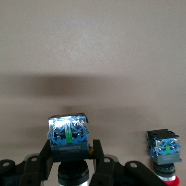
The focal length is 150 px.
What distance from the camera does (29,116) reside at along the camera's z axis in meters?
0.205

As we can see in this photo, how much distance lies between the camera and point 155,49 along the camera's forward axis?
20.9 cm

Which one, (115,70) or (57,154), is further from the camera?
(115,70)

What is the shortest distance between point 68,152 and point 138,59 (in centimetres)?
15.1

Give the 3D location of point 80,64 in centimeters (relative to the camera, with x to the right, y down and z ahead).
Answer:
(-1.7, -3.9, 20.1)

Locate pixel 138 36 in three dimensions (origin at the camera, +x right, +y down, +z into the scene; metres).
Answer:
(0.060, -0.075, 0.203)

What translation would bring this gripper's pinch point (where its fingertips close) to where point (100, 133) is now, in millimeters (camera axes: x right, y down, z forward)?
(31, 0, 61)

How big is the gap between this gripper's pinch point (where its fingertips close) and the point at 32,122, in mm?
82

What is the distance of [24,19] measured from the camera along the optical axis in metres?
0.182

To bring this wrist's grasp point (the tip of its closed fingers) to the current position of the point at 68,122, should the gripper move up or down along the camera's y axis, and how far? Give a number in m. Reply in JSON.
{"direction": "up", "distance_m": 0.033}

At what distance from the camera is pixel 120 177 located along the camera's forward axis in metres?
0.105

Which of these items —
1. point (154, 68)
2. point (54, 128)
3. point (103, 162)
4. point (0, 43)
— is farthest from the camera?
point (154, 68)

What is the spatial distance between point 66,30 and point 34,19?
42 millimetres

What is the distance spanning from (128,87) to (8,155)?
201 mm

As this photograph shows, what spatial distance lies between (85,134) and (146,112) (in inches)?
4.86

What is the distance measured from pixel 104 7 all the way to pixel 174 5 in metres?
0.092

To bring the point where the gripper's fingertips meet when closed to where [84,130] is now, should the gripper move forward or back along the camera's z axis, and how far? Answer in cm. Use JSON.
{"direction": "back", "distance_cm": 2.5}

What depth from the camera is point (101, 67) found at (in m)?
0.205

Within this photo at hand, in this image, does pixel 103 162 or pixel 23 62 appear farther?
pixel 23 62

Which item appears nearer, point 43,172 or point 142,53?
point 43,172

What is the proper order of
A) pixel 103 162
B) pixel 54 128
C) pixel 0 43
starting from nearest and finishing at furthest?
pixel 103 162 < pixel 54 128 < pixel 0 43

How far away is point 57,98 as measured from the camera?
0.674ft

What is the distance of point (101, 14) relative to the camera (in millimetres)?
192

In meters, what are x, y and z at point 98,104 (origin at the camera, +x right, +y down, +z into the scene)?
(0.008, 0.016, 0.214)

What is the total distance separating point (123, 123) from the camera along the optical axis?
0.737ft

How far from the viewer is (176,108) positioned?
231 mm

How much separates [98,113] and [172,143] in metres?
0.110
